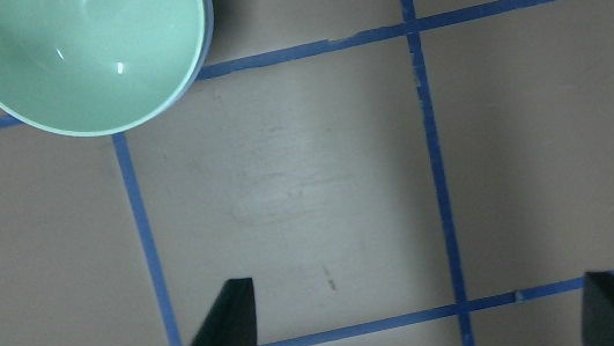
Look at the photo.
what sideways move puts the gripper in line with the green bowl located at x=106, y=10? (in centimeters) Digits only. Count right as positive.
-20.7
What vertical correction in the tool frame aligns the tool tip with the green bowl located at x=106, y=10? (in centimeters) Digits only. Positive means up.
9.2
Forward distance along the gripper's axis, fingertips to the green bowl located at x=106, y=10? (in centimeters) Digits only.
23.8
